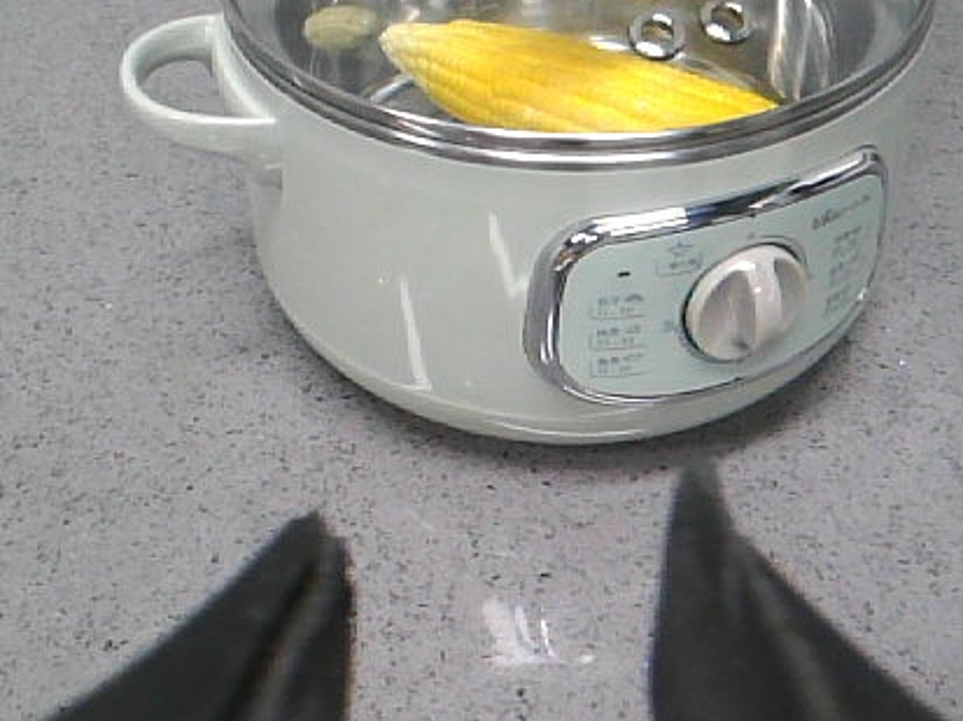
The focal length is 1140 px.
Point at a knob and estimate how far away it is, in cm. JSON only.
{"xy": [742, 311], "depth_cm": 33.3}
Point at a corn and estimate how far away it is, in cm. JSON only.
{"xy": [488, 73], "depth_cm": 43.0}
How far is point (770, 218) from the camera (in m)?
0.32
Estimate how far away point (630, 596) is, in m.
0.36
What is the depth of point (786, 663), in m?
0.09
